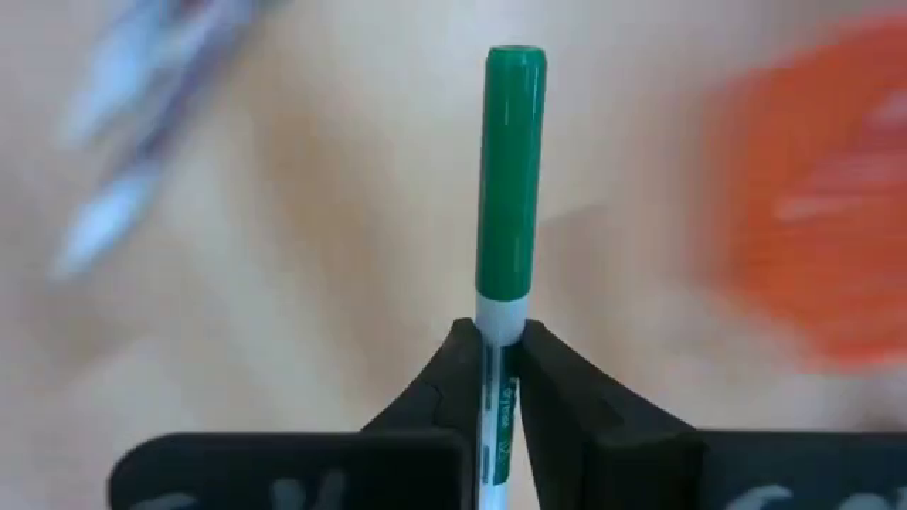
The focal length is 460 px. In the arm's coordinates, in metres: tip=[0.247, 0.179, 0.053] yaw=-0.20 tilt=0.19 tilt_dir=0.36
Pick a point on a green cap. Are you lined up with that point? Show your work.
Green cap: pixel (510, 142)
Where the gripper would land: (453, 260)
Offset right in the picture ~ -0.004 m
Offset up in the picture ~ 0.045 m
Picture right, in the arm's axes = (cos(yaw), sin(yaw)) = (cos(-0.20), sin(-0.20)) = (0.980, -0.199)
Picture up, in the arm's axes = (-sin(yaw), cos(yaw)) = (0.199, 0.980)
Move = offset right * picture right + offset up * picture up = -0.004 * (0.980, -0.199) + 0.045 * (0.199, 0.980) = (0.005, 0.045) m
Goal = tip + move = (0.247, 0.179) + (0.005, 0.045) = (0.252, 0.224) m
Length of the move = sqrt(0.005**2 + 0.045**2) = 0.045 m
Lined up (within 0.02 m)? 0.045 >= 0.02, so no
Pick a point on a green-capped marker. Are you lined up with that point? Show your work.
Green-capped marker: pixel (510, 170)
Where the gripper would land: (453, 260)
Offset right in the picture ~ -0.004 m
Offset up in the picture ~ 0.040 m
Picture right, in the arm's axes = (cos(yaw), sin(yaw)) = (cos(-0.20), sin(-0.20)) = (0.980, -0.199)
Picture up, in the arm's axes = (-sin(yaw), cos(yaw)) = (0.199, 0.980)
Move = offset right * picture right + offset up * picture up = -0.004 * (0.980, -0.199) + 0.040 * (0.199, 0.980) = (0.004, 0.040) m
Goal = tip + move = (0.247, 0.179) + (0.004, 0.040) = (0.251, 0.219) m
Length of the move = sqrt(0.004**2 + 0.040**2) = 0.040 m
Lined up (within 0.02 m)? 0.040 >= 0.02, so no
